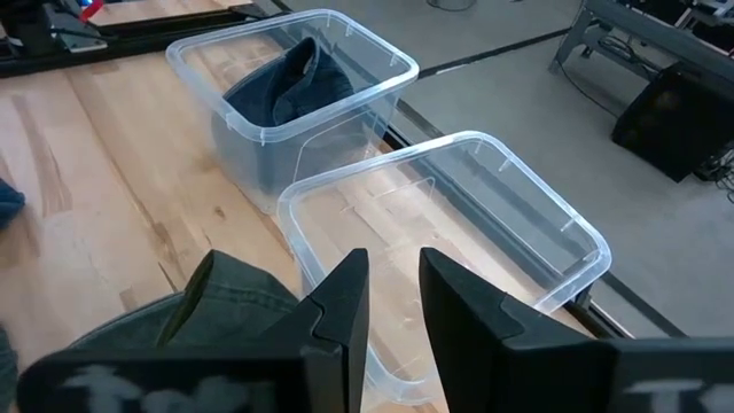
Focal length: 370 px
Prompt: From this vantage point, how far off is the point at column 685, row 176? Reply in plain English.
Response: That's 7.0 feet.

Prompt: What's the camera depth reading for the point at column 631, row 137? Reply in plain English.
Response: 7.4 feet or so.

Prompt: Ranking the point at column 600, row 364 and the point at column 547, row 43 by distance from the camera, which comes out farther? Reply in plain English.
Response: The point at column 547, row 43 is the farther one.

Prompt: Compared to the point at column 427, row 347, how much farther from the lens is the point at column 434, row 131? Reply in plain English.
Response: The gap is 5.5 feet.

Prompt: Let me check the distance from the point at column 600, row 364 to the point at column 427, row 347. Reply in plain English.
Response: Looks like 1.3 feet.

Prompt: Please give distance of the point at column 685, row 176 from the point at column 434, row 131. Reply in plain English.
Response: Approximately 4.9 feet.

